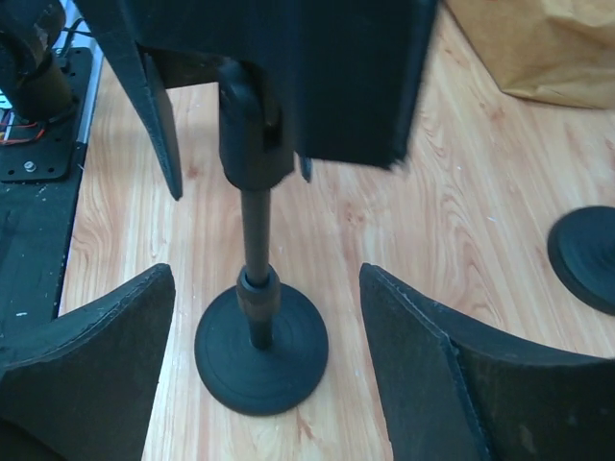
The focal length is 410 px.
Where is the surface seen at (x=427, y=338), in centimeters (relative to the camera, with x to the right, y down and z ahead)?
(2.6, 2.4, 9.2)

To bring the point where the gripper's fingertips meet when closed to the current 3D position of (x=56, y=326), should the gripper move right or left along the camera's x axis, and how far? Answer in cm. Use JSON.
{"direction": "left", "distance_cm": 3.6}

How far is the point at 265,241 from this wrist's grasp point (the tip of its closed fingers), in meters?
0.027

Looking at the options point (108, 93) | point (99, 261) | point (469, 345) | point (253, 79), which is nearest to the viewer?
point (469, 345)

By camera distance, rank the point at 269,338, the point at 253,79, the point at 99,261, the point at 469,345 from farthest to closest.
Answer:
the point at 99,261 → the point at 269,338 → the point at 253,79 → the point at 469,345

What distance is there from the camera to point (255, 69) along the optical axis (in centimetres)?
10.0

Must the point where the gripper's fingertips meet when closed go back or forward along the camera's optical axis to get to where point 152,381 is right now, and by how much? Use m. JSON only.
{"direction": "back", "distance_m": 0.029}

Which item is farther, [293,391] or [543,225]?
[543,225]

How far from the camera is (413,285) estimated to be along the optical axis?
0.380m

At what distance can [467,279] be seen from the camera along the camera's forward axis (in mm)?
387

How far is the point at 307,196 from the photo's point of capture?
417mm

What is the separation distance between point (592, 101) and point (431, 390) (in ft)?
1.742

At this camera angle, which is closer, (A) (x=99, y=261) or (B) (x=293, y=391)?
(B) (x=293, y=391)

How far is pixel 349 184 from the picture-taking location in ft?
1.403

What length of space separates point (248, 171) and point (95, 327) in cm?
5.8

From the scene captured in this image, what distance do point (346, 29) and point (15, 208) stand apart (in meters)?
0.437

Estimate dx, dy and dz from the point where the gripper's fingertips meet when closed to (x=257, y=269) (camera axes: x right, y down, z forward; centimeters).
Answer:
(-0.5, 0.1, 4.5)

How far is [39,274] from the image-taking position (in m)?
0.350

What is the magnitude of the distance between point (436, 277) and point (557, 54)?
278 mm

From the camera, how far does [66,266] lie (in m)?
0.359

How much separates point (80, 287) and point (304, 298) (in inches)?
7.85

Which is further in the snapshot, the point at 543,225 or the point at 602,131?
the point at 602,131

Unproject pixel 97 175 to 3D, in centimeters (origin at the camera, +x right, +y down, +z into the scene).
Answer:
(-21.8, -5.7, 40.8)

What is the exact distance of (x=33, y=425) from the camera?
58 mm

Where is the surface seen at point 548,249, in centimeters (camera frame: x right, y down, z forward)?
(22.6, 1.8, 40.8)

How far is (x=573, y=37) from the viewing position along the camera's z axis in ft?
1.429

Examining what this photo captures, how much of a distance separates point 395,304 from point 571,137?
18.55 inches
